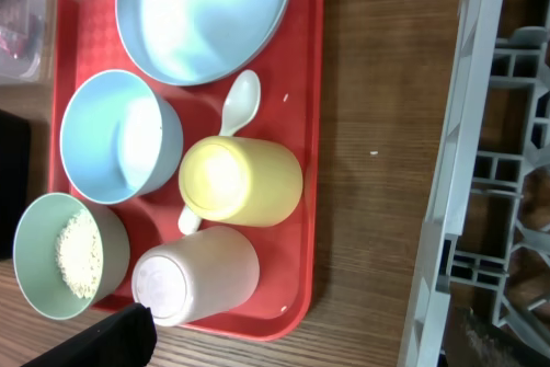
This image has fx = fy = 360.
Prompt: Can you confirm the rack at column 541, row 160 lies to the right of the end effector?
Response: Yep.

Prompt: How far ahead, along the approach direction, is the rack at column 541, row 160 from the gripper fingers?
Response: 13.8cm.

